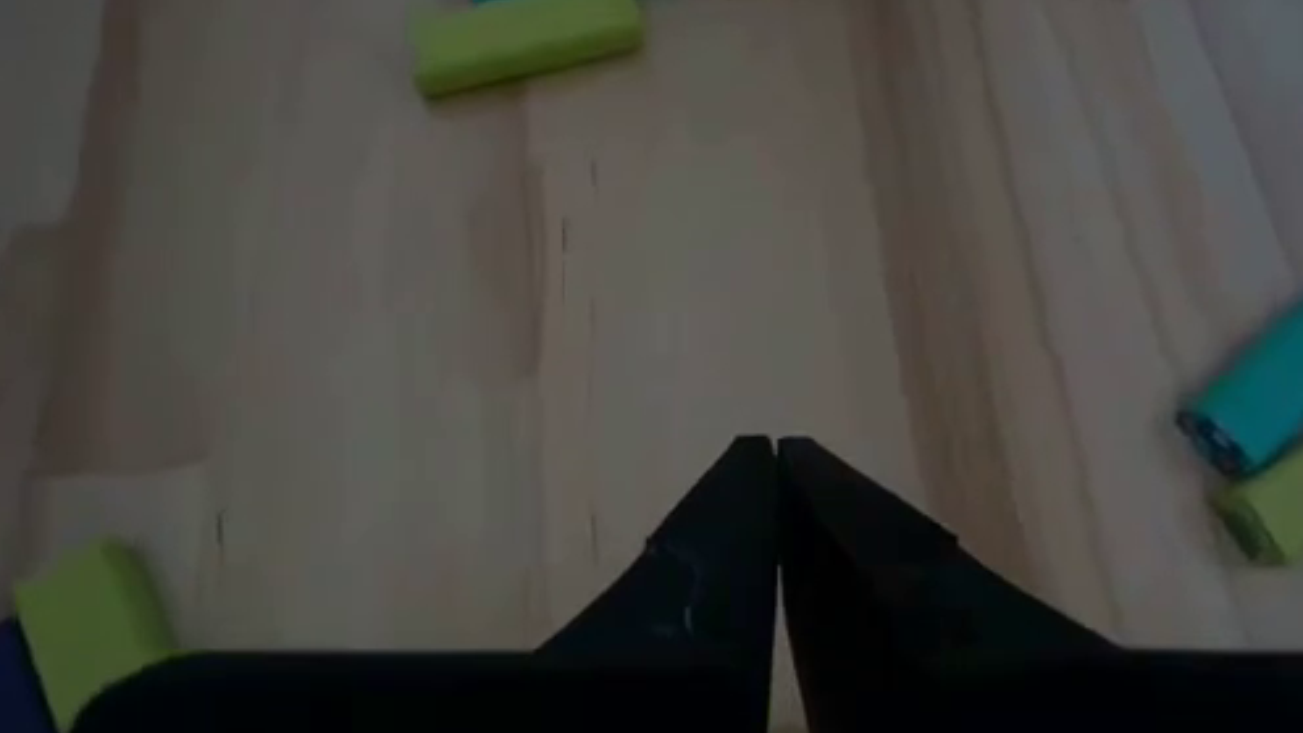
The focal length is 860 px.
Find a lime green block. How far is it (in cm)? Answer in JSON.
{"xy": [550, 30], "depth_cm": 28.0}
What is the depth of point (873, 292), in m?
0.273
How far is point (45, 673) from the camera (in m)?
0.203
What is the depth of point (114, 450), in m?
0.236
